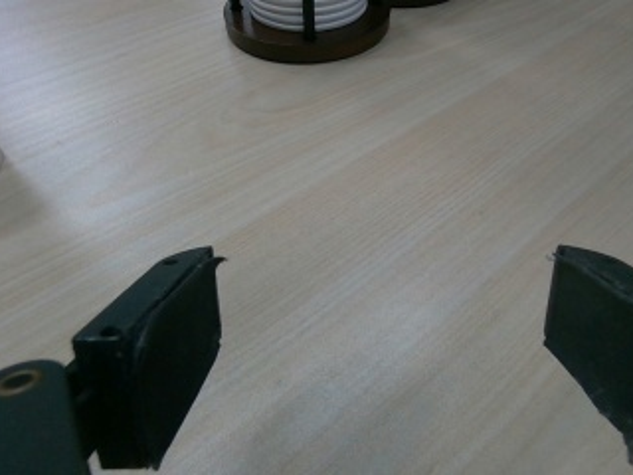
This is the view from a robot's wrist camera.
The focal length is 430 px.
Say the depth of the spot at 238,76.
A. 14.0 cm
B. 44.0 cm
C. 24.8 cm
C. 24.8 cm
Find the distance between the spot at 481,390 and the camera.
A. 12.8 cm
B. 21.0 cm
A. 12.8 cm
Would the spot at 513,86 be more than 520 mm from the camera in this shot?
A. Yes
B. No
B. No
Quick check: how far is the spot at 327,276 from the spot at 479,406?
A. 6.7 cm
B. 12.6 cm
A. 6.7 cm
